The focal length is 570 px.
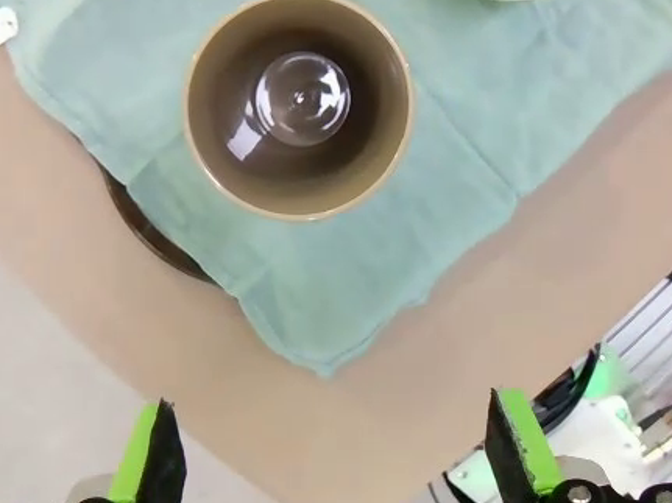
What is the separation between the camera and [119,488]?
10.7cm

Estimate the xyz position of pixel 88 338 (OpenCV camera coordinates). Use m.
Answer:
(-0.189, 0.066, 0.400)

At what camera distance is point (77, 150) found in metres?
0.363

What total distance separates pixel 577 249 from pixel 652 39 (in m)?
0.169

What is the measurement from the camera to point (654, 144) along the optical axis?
0.385 m

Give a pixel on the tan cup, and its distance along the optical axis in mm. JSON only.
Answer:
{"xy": [297, 105], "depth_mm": 337}

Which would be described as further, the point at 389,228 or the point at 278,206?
the point at 389,228

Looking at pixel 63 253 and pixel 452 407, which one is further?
pixel 452 407

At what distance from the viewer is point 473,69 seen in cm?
35.6

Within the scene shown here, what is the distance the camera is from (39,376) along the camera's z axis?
123.0 centimetres

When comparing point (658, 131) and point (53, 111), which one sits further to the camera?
point (658, 131)

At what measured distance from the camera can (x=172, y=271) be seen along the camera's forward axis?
15.36 inches

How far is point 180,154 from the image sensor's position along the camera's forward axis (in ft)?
1.190

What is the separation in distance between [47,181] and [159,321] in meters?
0.131

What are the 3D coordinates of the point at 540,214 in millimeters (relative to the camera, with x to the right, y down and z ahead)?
(149, -28, 396)

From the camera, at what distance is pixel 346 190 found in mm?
234

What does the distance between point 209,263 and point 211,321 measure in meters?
0.057

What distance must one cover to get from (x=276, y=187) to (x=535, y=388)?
292 millimetres
